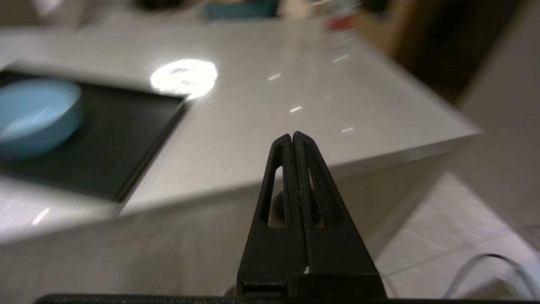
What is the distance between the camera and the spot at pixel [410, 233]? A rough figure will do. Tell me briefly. The spot at pixel [410, 233] sits about 1.3 m away.
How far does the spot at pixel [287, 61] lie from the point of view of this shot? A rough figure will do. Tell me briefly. I'd say 0.6 m.
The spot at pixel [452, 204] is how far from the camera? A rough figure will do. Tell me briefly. Roughly 1.5 m from the viewpoint.
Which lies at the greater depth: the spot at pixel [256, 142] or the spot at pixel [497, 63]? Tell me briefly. The spot at pixel [497, 63], it's more distant.
